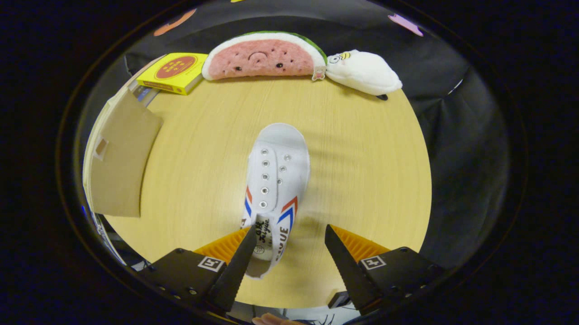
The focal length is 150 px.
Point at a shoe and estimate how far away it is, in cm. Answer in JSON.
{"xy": [275, 180], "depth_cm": 17.3}
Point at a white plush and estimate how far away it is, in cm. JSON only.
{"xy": [364, 72], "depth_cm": 22.1}
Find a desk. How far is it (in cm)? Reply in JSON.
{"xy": [362, 180], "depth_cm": 21.9}
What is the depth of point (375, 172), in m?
0.227
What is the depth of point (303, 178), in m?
0.188
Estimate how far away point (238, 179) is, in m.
0.209
